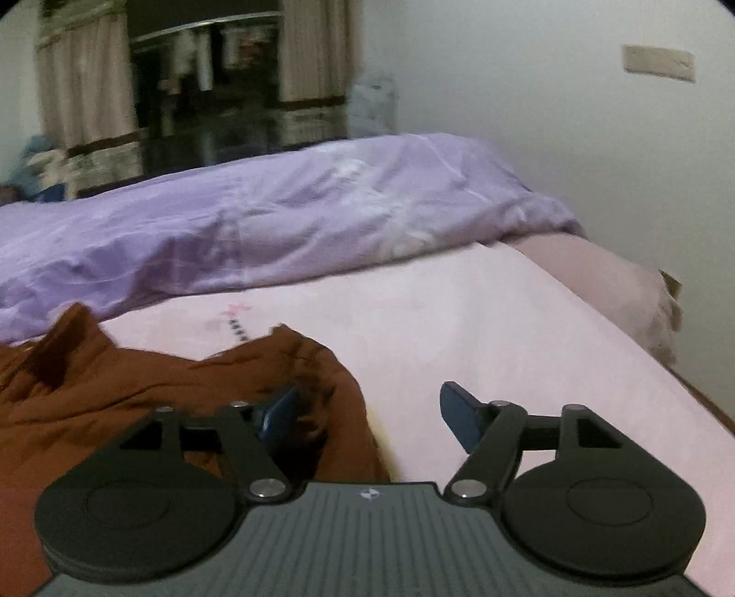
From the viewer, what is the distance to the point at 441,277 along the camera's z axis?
38.3 cm

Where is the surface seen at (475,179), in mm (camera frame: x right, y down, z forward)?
(206, -249, 616)

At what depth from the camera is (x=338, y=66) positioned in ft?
6.65

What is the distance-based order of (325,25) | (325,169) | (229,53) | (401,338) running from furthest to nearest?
(229,53) > (325,25) > (325,169) > (401,338)

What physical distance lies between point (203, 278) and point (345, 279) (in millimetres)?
175

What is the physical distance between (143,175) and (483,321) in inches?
95.80

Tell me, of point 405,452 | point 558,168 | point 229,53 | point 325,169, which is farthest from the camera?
point 229,53

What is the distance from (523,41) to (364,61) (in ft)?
5.05

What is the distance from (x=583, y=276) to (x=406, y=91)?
1.93 m

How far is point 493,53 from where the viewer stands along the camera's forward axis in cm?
108.9

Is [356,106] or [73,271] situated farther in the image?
[356,106]

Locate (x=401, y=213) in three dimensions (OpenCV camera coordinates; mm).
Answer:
(44, -126, 446)

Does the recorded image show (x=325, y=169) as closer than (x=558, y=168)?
Yes

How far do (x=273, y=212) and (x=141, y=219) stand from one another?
255 mm

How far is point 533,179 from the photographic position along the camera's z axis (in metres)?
1.15

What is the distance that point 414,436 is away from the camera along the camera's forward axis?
0.21 metres

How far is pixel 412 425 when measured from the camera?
216mm

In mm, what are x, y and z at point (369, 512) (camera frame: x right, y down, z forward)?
(0, 34, 51)

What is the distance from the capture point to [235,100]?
2513 millimetres

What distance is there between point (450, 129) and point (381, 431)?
171.1 centimetres

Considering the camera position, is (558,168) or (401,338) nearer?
(401,338)

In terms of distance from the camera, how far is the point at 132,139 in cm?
171.6

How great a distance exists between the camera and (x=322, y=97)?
82.39 inches
